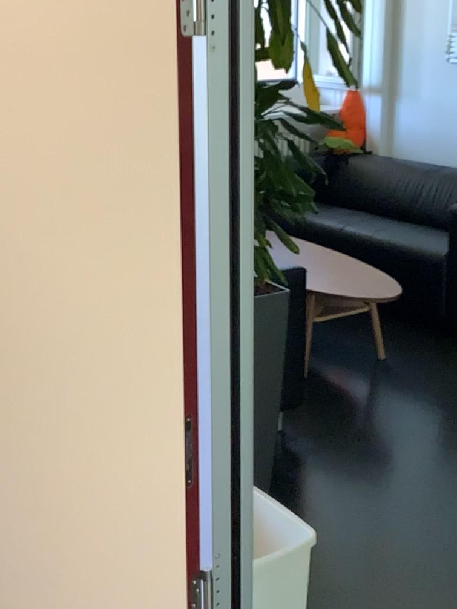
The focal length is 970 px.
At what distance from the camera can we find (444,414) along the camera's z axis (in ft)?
12.4

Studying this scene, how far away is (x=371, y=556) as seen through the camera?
2832mm

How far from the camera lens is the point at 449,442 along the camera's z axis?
11.6 feet

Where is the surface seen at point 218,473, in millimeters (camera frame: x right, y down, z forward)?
(-21, 341, 1984)

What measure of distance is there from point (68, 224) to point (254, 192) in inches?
38.1

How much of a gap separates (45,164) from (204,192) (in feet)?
1.01

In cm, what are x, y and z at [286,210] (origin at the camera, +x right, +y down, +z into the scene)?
(17, -28, 291)

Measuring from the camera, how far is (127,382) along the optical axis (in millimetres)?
1836

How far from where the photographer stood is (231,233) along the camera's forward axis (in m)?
1.92

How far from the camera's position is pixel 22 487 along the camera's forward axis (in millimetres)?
2066

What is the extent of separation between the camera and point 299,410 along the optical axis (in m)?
3.80

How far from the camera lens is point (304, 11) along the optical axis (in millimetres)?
2593

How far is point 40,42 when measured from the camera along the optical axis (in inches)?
68.3

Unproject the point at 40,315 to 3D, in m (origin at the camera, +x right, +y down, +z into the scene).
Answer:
(-0.37, 0.02, 1.91)
